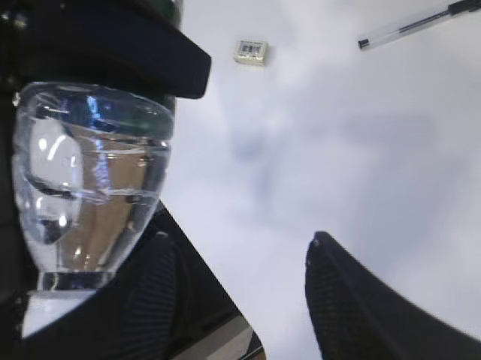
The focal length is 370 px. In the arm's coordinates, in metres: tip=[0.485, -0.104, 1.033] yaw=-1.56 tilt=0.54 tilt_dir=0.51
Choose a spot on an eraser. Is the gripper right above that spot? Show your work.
Eraser: at (252, 51)
Going straight down, the gripper lands at: (303, 201)
Offset right in the picture ≈ -0.051 m
Offset up in the picture ≈ 0.154 m
Picture right, in the arm's axes = (cos(yaw), sin(yaw)) = (cos(-1.56), sin(-1.56)) = (0.011, -1.000)
Picture up, in the arm's axes = (-sin(yaw), cos(yaw)) = (1.000, 0.011)
Move = offset right * picture right + offset up * picture up = -0.051 * (0.011, -1.000) + 0.154 * (1.000, 0.011) = (0.153, 0.053) m
Target = tip + move = (0.485, -0.104) + (0.153, 0.053) = (0.638, -0.051) m
Length of the move = sqrt(0.153^2 + 0.053^2) = 0.162 m
Lined up (within 0.02 m)? 0.162 >= 0.02, so no
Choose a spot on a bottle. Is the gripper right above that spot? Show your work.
Bottle: at (91, 181)
Going straight down, the gripper lands at: (303, 201)
Offset right in the picture ≈ -0.052 m
Offset up in the picture ≈ 0.021 m
Picture right, in the arm's axes = (cos(yaw), sin(yaw)) = (cos(-1.56), sin(-1.56)) = (0.011, -1.000)
Picture up, in the arm's axes = (-sin(yaw), cos(yaw)) = (1.000, 0.011)
Move = offset right * picture right + offset up * picture up = -0.052 * (0.011, -1.000) + 0.021 * (1.000, 0.011) = (0.020, 0.052) m
Target = tip + move = (0.485, -0.104) + (0.020, 0.052) = (0.505, -0.052) m
Length of the move = sqrt(0.020^2 + 0.052^2) = 0.056 m
Lined up (within 0.02 m)? 0.056 >= 0.02, so no
